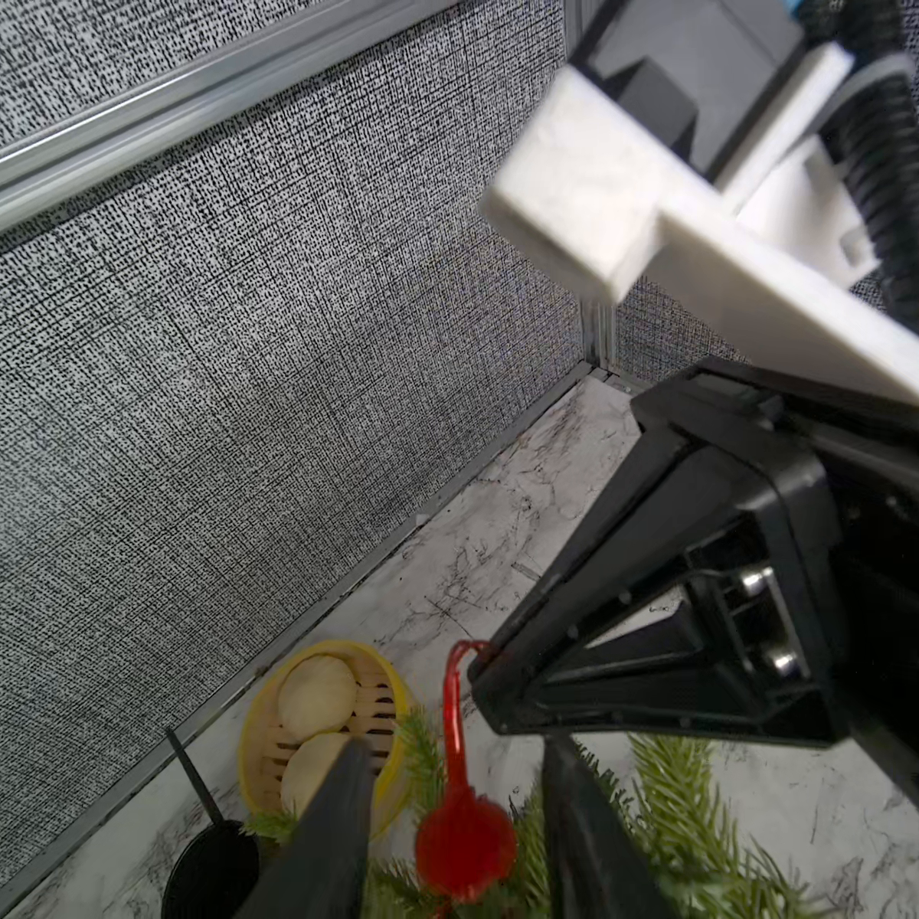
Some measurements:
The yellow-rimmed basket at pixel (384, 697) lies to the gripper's left.
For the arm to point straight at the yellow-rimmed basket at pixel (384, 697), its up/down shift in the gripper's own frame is 0.327 m down.
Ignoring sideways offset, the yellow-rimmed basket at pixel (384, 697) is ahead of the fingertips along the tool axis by 0.293 m.
